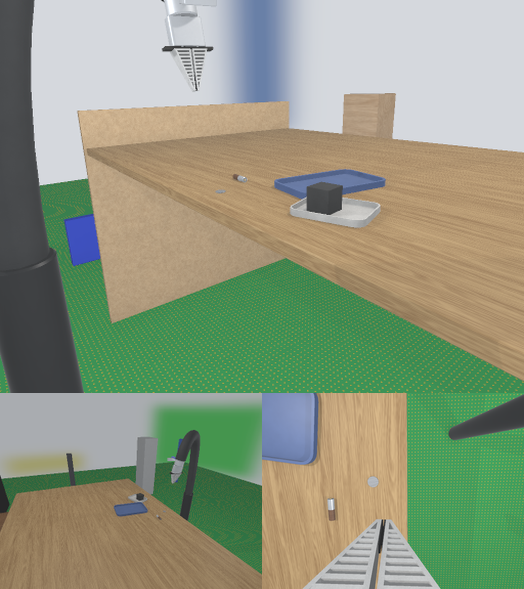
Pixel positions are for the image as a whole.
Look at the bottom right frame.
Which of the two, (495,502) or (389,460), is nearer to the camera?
(389,460)

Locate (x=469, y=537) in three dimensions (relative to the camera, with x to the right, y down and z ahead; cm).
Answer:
(58.1, 35.3, 134.7)

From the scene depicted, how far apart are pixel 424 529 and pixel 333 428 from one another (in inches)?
44.64

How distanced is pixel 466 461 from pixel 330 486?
106.7cm

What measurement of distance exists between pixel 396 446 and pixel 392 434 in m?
0.03

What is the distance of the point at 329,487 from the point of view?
39.7 cm

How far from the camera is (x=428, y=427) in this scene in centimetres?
118.5

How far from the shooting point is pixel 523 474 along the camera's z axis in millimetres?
1220

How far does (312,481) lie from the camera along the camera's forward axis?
15.60 inches

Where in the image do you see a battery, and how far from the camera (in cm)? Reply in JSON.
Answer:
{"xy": [331, 509], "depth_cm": 39.4}

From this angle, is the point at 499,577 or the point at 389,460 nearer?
the point at 389,460

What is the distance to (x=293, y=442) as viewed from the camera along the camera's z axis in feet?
1.23

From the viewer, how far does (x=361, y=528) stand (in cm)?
41.6

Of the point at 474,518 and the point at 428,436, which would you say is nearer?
the point at 428,436

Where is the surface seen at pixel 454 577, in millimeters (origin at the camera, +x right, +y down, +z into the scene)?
(499, 705, 1433)

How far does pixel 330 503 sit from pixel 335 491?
29 millimetres

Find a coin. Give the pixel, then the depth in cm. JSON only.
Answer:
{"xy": [373, 481], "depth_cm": 38.7}

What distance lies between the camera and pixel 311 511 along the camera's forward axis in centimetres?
41.3

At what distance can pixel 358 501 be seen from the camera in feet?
1.31
